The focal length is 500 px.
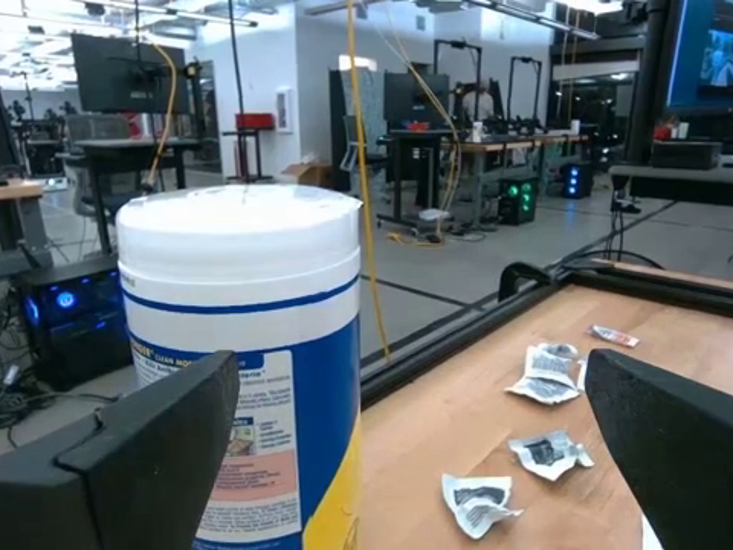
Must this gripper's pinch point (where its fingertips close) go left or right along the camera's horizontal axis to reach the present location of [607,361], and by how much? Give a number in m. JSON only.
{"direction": "right", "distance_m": 0.039}

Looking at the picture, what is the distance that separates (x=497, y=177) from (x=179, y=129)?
3.23 metres

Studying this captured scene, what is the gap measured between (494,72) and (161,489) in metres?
6.21

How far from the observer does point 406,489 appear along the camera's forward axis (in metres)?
0.34

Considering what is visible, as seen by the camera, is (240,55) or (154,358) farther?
(240,55)

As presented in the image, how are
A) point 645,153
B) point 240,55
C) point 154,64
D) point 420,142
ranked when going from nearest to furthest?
1. point 645,153
2. point 154,64
3. point 420,142
4. point 240,55

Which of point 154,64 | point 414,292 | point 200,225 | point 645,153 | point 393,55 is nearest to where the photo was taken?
point 200,225

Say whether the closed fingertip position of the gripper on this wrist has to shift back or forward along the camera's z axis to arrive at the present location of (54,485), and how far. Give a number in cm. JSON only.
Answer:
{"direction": "back", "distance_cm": 5.5}

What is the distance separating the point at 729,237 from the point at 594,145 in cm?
189.9

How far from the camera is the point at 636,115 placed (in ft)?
3.49

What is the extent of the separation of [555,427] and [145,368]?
0.34 metres

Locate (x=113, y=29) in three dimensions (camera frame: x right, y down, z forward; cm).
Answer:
(-234.8, -227.6, 456.3)

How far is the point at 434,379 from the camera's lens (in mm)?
482

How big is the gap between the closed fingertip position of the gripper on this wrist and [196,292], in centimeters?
10.0

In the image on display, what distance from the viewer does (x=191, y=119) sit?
2.61 m

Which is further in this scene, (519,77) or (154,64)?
(519,77)

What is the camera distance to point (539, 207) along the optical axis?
18.525ft

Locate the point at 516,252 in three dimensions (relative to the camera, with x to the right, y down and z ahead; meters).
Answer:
(1.206, -0.176, 3.975)

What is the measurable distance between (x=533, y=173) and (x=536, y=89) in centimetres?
120.9

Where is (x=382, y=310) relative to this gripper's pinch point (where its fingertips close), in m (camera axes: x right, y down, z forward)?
(0.081, 0.185, 2.720)

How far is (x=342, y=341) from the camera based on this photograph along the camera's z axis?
207 millimetres

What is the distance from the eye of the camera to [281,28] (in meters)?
5.69

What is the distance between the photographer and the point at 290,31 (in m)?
5.66

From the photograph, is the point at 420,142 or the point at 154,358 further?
the point at 420,142

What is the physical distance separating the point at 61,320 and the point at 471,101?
177.57 inches

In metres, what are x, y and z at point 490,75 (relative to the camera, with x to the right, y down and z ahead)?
(1.412, -2.261, 5.622)

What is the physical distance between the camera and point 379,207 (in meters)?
5.21
